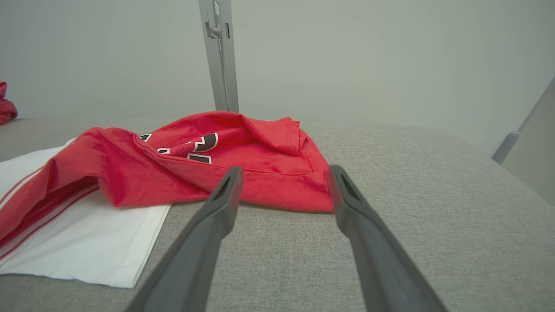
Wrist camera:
[request] Depth estimate for point (115,233), please. Give it in centimetres. Digits only.
[reply] 19
[request] If you measured straight from point (115,233) to point (489,249) with a ruler, what would you get? Give it in centimetres. Digits only.
[reply] 34
[request] How far away does point (432,25) sit from the point where this was shot? Give it in centimetres. Digits only.
[reply] 55
[request] Work out how far point (253,59) is from the camera's viewpoint. Give it in centimetres. Digits only.
[reply] 61
[request] What's the distance from my viewpoint to point (45,279)? Give it in centimetres. Digits only.
[reply] 15
[request] closer to camera: point (76,93) or point (489,249)?
[reply] point (489,249)
[request] What distance is there between point (432,25) and point (253,59)? Give it in centimetres. Digits only.
[reply] 48
[request] Estimate depth: point (375,143). Give it in centimetres. Digits only.
[reply] 34
